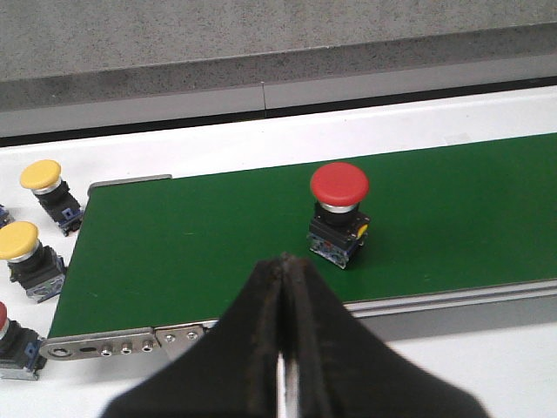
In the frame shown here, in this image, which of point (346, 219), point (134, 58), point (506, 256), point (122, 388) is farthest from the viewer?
point (134, 58)

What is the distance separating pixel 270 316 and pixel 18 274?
0.368m

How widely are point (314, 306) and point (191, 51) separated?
0.477m

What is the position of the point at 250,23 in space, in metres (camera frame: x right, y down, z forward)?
(-0.037, -0.214, 0.550)

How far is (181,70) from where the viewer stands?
0.504 metres

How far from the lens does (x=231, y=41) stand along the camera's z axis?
0.521 metres

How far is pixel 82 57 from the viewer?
0.518 metres

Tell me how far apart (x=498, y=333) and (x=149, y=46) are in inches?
18.82

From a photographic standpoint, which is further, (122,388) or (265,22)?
(265,22)

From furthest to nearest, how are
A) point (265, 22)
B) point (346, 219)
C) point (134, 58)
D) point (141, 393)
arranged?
point (265, 22)
point (134, 58)
point (346, 219)
point (141, 393)

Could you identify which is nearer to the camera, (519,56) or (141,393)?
(141,393)

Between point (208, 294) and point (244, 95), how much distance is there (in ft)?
1.000

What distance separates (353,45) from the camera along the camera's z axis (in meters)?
0.499

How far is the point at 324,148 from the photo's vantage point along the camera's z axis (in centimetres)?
52.2

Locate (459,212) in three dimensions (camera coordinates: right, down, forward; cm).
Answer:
(14.7, 1.8, 35.2)

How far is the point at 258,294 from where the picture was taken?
3.68 inches

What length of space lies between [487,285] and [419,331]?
0.079 metres

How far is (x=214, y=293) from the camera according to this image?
0.316 m

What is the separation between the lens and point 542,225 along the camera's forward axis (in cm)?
33.7

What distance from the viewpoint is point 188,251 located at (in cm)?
34.5

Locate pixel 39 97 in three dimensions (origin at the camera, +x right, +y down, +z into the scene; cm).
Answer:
(-28.7, -11.1, 51.6)

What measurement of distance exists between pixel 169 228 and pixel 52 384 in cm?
15.4
